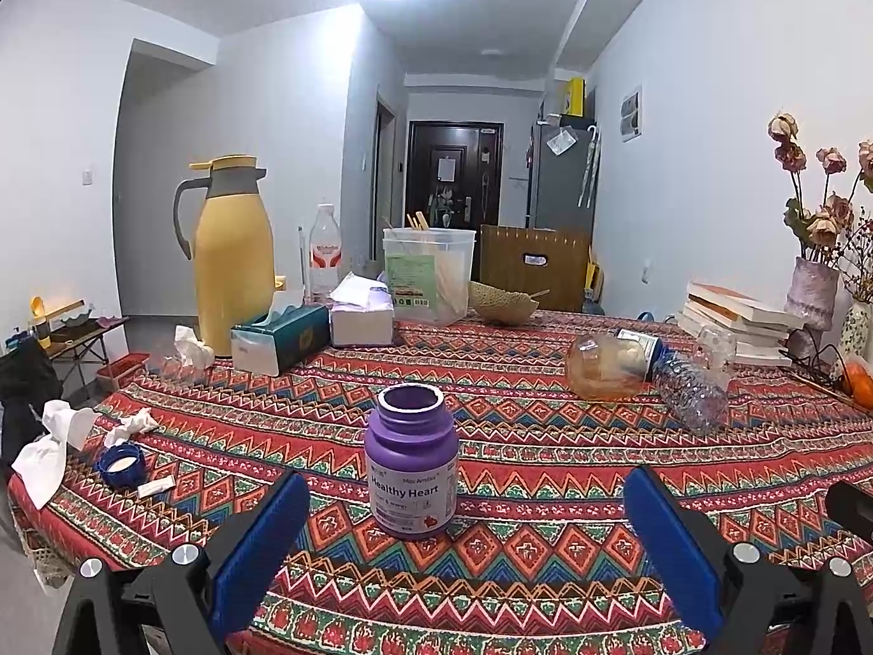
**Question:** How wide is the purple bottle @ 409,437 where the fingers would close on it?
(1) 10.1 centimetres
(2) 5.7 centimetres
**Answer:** (2) 5.7 centimetres

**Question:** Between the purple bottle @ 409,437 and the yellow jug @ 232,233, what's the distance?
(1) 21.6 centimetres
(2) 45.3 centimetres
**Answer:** (2) 45.3 centimetres

